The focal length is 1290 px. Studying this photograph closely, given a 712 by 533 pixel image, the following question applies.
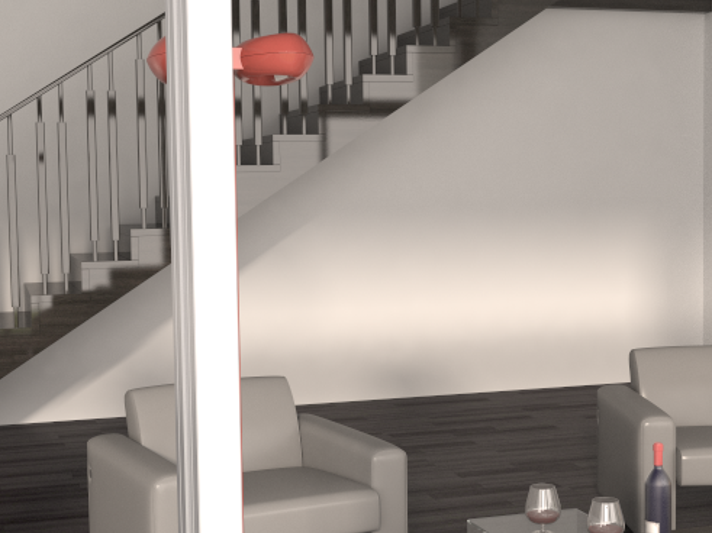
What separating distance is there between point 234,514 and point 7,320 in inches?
243

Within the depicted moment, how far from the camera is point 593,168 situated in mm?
9152

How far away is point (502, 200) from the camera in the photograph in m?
8.96

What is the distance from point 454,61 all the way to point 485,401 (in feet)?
7.64

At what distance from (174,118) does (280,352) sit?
6.96 metres

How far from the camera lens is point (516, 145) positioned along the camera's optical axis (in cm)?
898

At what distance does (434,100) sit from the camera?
8778 mm

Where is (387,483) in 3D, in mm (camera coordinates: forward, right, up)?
(4536, 113, -766)

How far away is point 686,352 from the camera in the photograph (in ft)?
18.9

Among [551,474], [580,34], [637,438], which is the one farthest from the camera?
[580,34]

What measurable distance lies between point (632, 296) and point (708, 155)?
1.17m

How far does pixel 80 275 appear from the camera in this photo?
727 cm

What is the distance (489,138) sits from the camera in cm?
891

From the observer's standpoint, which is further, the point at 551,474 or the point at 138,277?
the point at 138,277

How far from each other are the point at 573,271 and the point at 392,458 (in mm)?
4867

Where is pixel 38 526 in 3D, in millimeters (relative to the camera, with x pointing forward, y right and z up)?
(5645, -1383, -1135)

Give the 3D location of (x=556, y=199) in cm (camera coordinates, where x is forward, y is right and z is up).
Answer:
(908, 142, 48)

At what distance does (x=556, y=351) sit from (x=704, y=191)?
164cm

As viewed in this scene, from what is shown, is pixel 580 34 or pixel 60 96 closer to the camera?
pixel 60 96

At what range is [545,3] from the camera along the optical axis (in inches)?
311

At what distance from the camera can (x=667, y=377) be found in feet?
18.7

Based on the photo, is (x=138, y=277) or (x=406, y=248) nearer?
(x=138, y=277)

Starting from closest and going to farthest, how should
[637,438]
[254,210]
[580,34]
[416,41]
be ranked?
1. [637,438]
2. [416,41]
3. [254,210]
4. [580,34]
